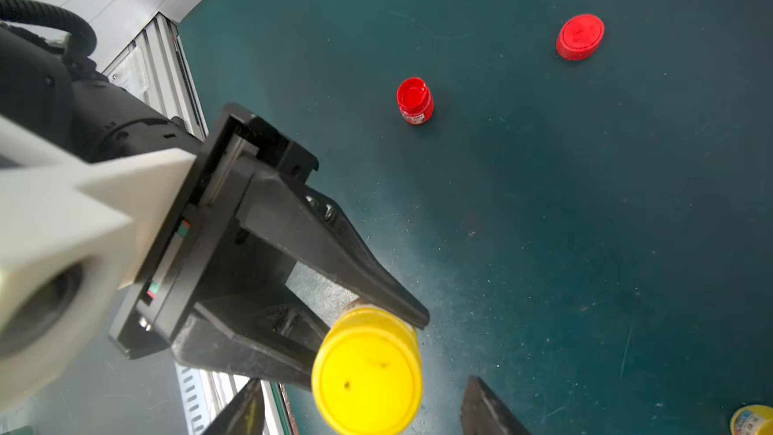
Scanning the photo from right to left, which object comes up first: the red lid at (580, 38) or the yellow lid at (368, 367)?
The red lid
If this image were displayed normally, would the red lid at (580, 38) show up on the left or right half?
Right
